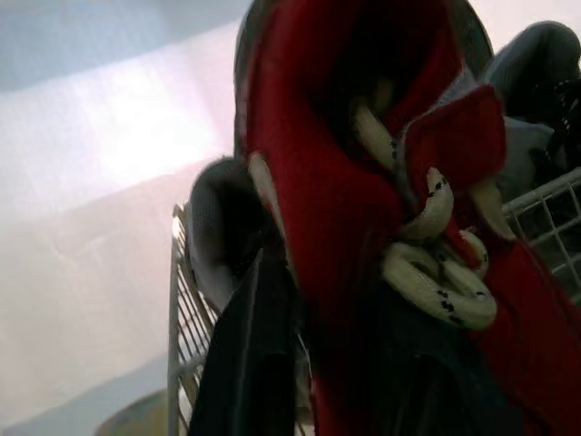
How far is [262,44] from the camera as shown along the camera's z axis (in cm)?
7.4

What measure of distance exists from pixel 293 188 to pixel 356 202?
12mm

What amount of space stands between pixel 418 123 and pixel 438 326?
0.040 meters

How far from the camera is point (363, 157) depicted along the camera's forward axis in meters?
0.074

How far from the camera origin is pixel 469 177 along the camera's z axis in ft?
0.266

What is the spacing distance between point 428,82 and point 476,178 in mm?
25

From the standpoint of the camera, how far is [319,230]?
0.066 m

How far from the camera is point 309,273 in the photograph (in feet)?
0.226

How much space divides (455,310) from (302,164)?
0.037 meters

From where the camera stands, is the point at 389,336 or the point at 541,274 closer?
the point at 389,336

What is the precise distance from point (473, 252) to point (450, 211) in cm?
1.2

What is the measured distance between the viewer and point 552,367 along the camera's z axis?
3.13 inches

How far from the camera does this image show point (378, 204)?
0.221ft

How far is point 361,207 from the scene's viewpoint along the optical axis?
0.066m

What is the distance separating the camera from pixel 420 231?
70 millimetres

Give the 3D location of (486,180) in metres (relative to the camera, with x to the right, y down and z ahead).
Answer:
(0.046, -0.009, 0.084)

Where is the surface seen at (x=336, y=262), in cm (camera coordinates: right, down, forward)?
(0.8, 0.8, 6.8)

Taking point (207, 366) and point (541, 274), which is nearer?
point (207, 366)

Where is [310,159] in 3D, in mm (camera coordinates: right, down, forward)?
(4, -11, 67)

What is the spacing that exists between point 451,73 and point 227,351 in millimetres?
73
